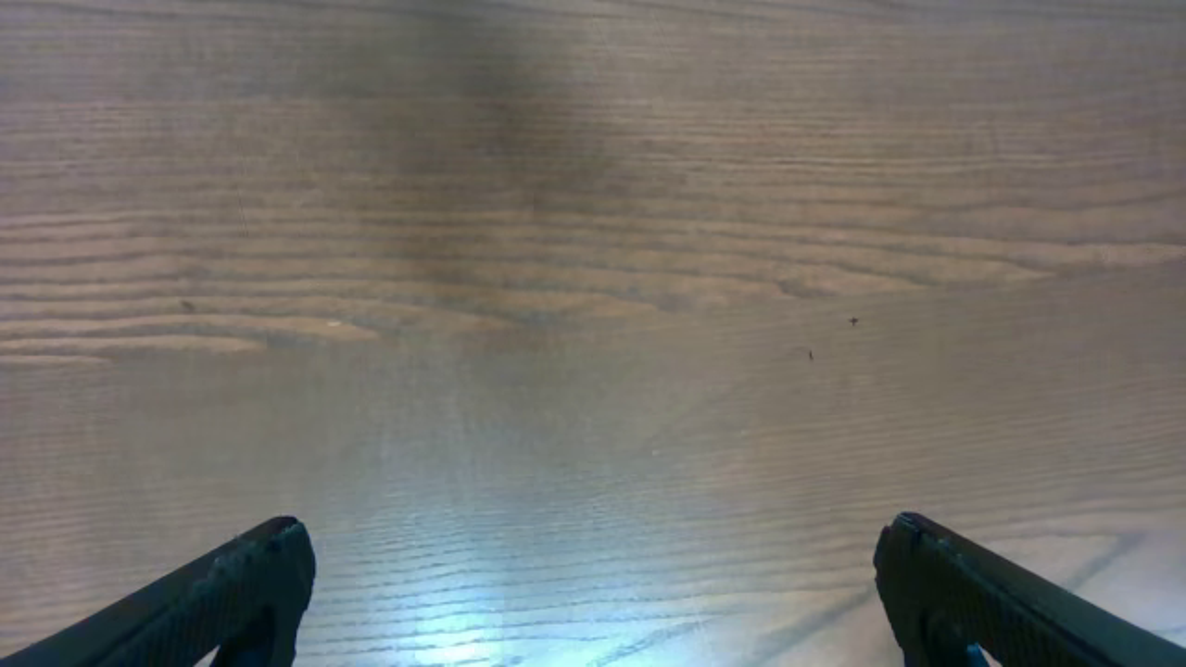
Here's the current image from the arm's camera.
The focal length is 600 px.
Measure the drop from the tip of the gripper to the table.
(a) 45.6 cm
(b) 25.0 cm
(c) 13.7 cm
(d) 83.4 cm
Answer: b
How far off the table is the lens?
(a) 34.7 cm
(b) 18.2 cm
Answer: a
